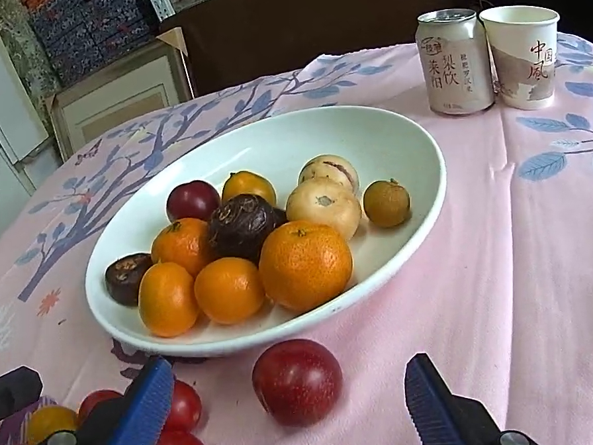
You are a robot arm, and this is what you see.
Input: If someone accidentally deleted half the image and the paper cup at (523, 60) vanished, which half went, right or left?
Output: right
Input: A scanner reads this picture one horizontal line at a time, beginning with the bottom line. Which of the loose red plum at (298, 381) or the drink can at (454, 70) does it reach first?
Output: the loose red plum
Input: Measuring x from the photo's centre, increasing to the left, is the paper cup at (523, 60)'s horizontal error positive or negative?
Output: negative
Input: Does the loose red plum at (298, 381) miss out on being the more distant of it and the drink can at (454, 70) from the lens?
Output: yes
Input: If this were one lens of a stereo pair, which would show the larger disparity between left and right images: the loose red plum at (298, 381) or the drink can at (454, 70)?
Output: the loose red plum
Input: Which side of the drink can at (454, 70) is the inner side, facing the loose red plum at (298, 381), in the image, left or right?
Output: left
